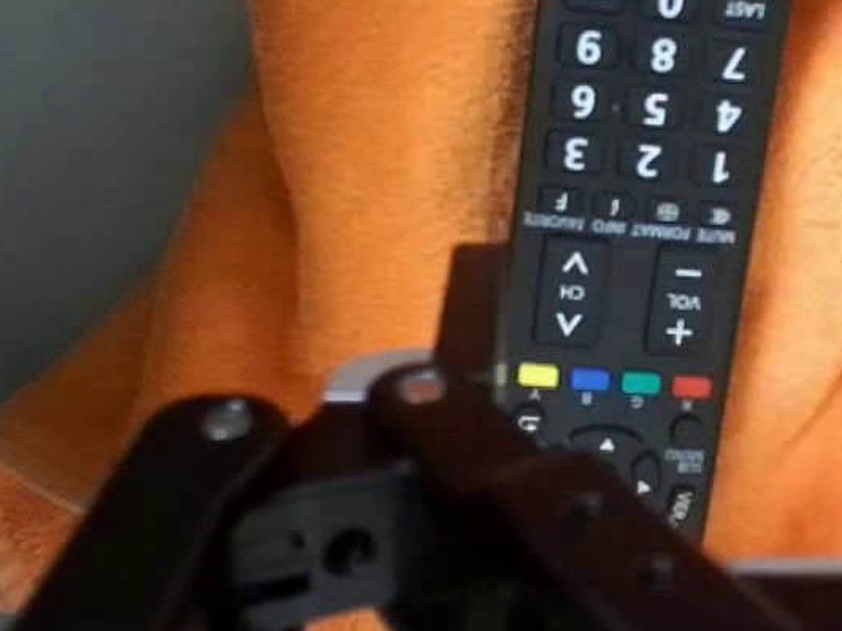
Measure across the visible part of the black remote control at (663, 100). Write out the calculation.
Real span ≈ 4.8 cm
Endpoints: (529, 82), (771, 115)
Span in pixels = √((771 − 529)² + (115 − 82)²) = 244 px
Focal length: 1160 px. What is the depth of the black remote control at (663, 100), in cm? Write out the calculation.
Distance from the camera = focal length × real span / span in pixels = 1160 × 4.8 / 244 = 22.8 cm
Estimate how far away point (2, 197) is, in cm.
27.0
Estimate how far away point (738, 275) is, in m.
0.235
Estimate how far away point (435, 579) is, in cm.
11.8
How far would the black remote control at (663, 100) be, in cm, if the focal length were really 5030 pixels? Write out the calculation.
Distance from the camera = focal length × real span / span in pixels = 5030 × 4.8 / 244 = 99.0 cm
